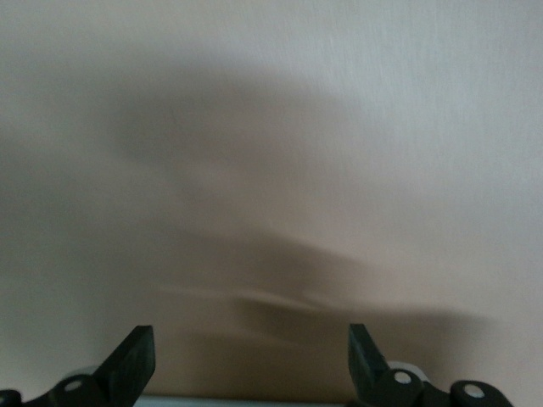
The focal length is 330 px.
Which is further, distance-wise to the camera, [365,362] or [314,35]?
[314,35]

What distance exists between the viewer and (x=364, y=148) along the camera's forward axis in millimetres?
158

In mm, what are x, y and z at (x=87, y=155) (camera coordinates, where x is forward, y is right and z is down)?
(165, -94, -26)

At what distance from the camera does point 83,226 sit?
18.1 centimetres

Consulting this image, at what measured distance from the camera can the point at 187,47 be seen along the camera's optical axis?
0.145 meters

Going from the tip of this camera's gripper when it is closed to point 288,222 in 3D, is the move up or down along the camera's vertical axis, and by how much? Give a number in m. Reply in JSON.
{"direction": "up", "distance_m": 0.054}

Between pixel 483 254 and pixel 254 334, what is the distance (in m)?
0.139

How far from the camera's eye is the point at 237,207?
0.567 feet

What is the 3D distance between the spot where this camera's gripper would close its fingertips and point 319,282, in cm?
4.7

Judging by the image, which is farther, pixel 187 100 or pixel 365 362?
pixel 187 100

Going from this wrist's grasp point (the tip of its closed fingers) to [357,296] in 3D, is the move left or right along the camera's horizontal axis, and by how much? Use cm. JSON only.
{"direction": "right", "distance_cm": 5.9}

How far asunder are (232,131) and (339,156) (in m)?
0.053

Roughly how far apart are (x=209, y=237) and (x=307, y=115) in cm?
8.3

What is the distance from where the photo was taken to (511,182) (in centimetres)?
16.2

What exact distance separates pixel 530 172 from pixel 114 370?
0.661 ft

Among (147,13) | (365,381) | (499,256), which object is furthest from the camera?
(499,256)

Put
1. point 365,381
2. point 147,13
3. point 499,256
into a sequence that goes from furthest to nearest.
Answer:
1. point 499,256
2. point 147,13
3. point 365,381

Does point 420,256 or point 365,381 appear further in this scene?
point 420,256

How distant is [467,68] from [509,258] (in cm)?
10.5

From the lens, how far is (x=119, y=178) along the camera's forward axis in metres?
0.169

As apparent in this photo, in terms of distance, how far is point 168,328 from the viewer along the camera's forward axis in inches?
8.10

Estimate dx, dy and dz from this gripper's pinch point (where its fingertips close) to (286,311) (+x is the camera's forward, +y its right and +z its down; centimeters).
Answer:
(3.3, 1.8, 0.1)

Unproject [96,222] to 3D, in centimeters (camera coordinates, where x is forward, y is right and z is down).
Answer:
(18.0, -9.8, 0.8)

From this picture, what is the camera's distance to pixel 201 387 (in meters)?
0.224

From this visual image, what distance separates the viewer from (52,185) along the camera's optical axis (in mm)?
172

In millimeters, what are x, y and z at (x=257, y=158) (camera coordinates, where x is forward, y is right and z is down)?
(162, -8, -24)

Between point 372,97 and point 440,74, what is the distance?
0.100 ft
